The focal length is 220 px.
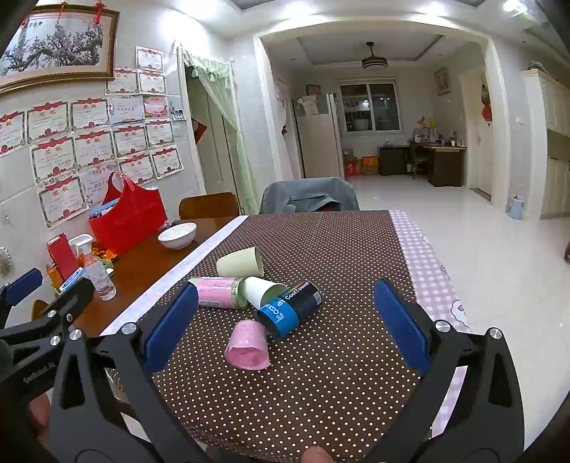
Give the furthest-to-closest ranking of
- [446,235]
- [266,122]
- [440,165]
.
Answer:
[440,165] → [266,122] → [446,235]

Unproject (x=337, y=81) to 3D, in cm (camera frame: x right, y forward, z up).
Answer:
(117.8, 410.4, 311.9)

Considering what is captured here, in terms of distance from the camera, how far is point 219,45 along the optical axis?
186.4 centimetres

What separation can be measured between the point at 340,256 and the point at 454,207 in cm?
285.3

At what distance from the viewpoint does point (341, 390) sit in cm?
23.5

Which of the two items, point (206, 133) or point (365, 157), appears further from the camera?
point (365, 157)

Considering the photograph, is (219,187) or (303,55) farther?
(303,55)

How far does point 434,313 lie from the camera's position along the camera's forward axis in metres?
0.316

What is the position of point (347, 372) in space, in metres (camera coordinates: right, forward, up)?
(0.093, 0.262, -0.225)

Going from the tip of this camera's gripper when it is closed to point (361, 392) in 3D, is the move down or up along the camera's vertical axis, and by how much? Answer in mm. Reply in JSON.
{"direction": "down", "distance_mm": 202}

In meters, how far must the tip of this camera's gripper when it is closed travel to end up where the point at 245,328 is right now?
0.240

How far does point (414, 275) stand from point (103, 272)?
33.50 inches

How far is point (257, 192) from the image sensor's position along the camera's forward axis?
2684 millimetres

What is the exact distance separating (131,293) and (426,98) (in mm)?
5583

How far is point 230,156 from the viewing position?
249.7cm

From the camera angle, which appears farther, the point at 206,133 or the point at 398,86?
the point at 398,86

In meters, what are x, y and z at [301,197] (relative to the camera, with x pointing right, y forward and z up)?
(0.088, 1.148, 0.125)

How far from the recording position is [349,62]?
3.652 metres

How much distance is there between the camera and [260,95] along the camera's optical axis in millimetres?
2258

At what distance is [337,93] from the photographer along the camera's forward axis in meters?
4.237

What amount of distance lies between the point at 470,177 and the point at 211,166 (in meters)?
4.207

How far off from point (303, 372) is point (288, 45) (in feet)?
12.584

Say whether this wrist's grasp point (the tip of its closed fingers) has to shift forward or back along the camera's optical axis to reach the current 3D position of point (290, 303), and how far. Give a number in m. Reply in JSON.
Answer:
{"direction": "forward", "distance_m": 0.223}

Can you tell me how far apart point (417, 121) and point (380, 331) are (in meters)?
5.174

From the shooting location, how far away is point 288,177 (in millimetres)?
2850

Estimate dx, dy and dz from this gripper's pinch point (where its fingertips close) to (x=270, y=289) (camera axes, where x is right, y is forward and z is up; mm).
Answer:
(-26, 259, -87)

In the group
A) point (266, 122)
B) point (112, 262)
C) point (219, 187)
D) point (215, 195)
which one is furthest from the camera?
point (219, 187)
